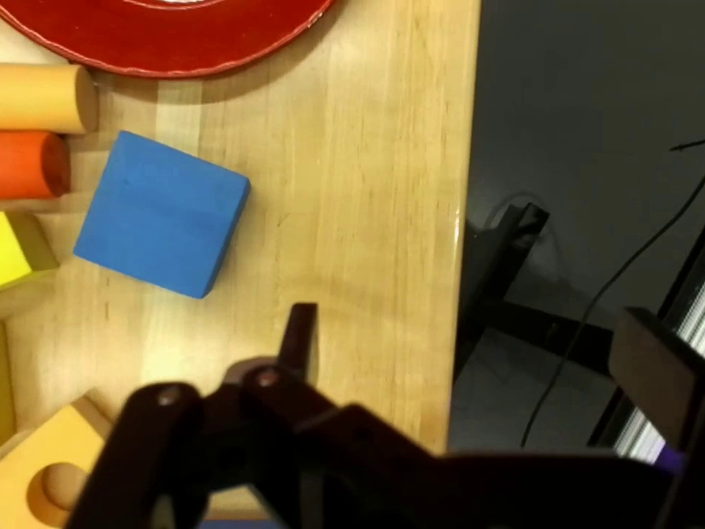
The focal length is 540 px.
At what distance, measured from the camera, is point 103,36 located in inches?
12.77

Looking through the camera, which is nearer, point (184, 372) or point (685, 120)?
point (184, 372)

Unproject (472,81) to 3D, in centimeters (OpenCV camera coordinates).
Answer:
(8.6, -13.0, 38.1)

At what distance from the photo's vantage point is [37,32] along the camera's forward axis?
0.312 metres

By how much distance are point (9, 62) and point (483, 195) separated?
1.392 meters

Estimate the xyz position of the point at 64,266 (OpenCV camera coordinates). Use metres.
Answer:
(-0.178, 0.001, 0.341)

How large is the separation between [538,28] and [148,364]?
65.69 inches

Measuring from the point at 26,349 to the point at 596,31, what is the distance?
184.1 centimetres

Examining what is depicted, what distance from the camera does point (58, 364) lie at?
34.2cm

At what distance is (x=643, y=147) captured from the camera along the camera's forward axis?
1712 millimetres

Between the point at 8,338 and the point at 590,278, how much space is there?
1645 mm

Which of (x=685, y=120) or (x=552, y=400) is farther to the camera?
(x=685, y=120)

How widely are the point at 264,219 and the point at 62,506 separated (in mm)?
221

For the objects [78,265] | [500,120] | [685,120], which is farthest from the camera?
[685,120]

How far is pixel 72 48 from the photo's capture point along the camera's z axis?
1.034ft

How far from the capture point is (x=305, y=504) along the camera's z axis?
97 millimetres

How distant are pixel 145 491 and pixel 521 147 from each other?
1683mm

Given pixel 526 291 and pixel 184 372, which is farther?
pixel 526 291

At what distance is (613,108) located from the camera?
169.6 centimetres

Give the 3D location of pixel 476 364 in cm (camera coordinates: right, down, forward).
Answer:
(33.6, 27.2, 145.0)

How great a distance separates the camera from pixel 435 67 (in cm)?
37.5

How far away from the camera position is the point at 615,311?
1.689m

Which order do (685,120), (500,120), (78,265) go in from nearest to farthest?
1. (78,265)
2. (500,120)
3. (685,120)
